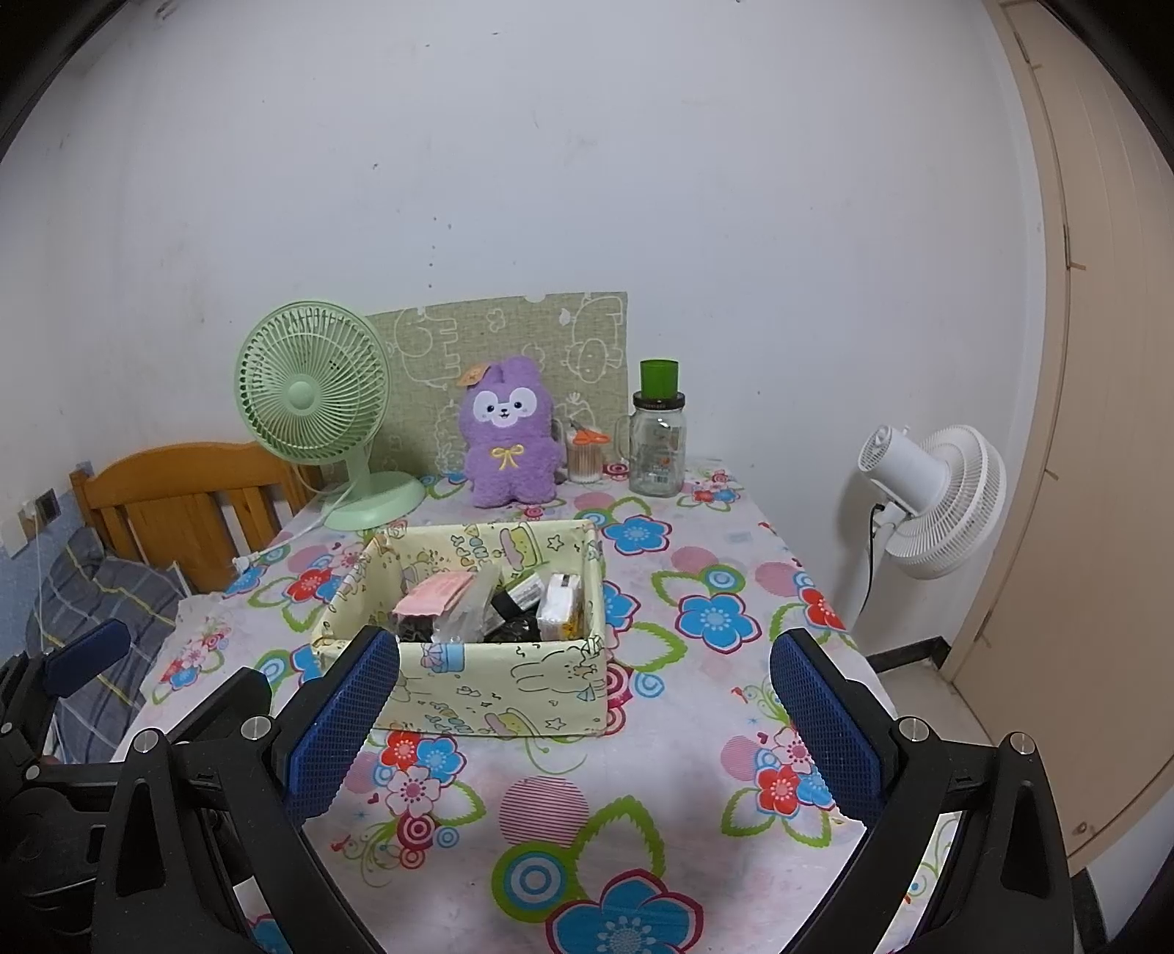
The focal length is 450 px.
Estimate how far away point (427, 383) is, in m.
0.688
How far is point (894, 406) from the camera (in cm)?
73.1
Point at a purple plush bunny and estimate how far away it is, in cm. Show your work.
Pixel: (507, 434)
Edge pixels: (463, 437), (551, 427)
Span in pixels = √((551 − 463)² + (437 − 427)²) = 89 px
Actual span ≈ 12.8 cm
Distance = focal length × actual span ÷ span in pixels = 450 × 12.8 ÷ 89 = 64.7 cm
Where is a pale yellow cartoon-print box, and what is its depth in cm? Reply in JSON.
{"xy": [513, 678], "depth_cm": 25.9}
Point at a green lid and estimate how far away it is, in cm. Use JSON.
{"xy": [660, 377], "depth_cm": 57.3}
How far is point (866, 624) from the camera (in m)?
1.008
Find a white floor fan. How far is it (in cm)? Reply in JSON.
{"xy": [932, 500], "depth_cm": 59.3}
